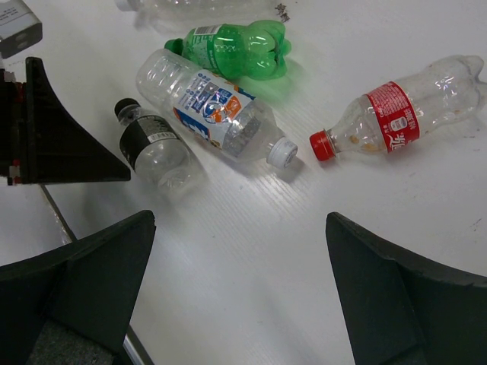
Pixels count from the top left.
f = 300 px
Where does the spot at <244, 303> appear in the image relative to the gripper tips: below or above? below
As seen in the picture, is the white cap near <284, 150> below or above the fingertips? above
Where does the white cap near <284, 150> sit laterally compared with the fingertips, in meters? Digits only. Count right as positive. 0.038
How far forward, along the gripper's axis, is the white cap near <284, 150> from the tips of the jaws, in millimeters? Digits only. 125
